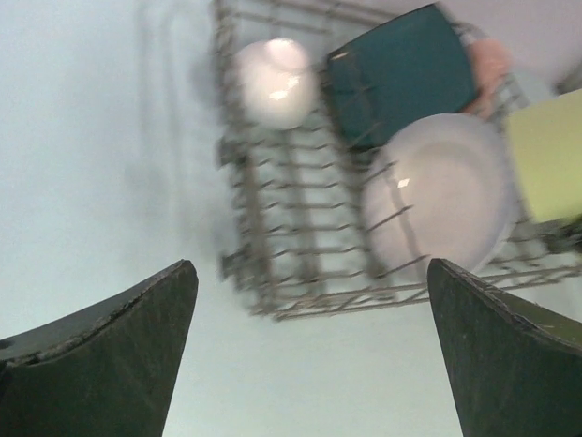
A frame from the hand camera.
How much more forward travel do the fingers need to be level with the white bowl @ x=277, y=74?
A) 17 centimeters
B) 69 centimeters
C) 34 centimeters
C
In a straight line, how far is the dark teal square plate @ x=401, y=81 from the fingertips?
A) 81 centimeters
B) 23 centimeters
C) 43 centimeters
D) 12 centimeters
C
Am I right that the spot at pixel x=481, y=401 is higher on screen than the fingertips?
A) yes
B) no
B
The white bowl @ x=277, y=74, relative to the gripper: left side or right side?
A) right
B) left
B
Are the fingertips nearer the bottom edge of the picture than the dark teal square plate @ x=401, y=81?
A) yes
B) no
A
